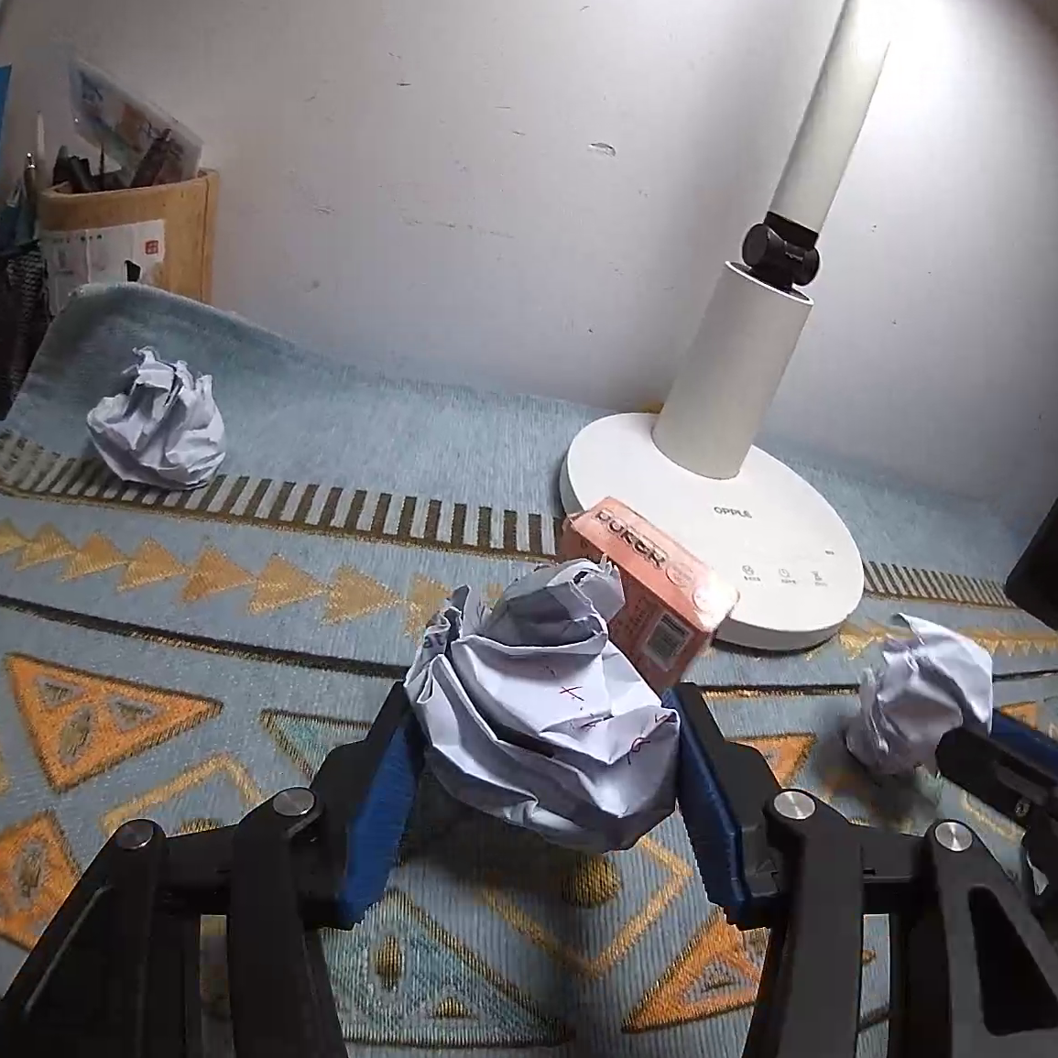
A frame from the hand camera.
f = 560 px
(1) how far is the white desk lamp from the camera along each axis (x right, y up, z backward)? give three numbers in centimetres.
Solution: 7.6, 1.0, -23.5
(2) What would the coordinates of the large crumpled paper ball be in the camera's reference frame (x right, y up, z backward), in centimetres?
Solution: 0.1, -3.0, -9.8
